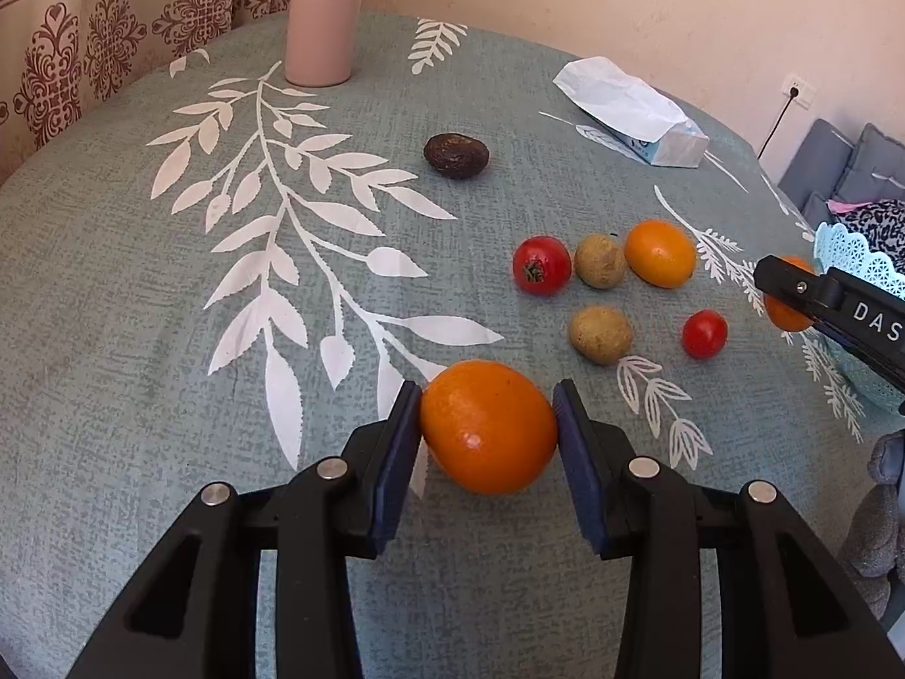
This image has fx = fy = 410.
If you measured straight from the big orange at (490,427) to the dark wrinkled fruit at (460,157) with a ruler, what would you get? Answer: Approximately 178 mm
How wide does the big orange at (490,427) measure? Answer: Approximately 35 mm
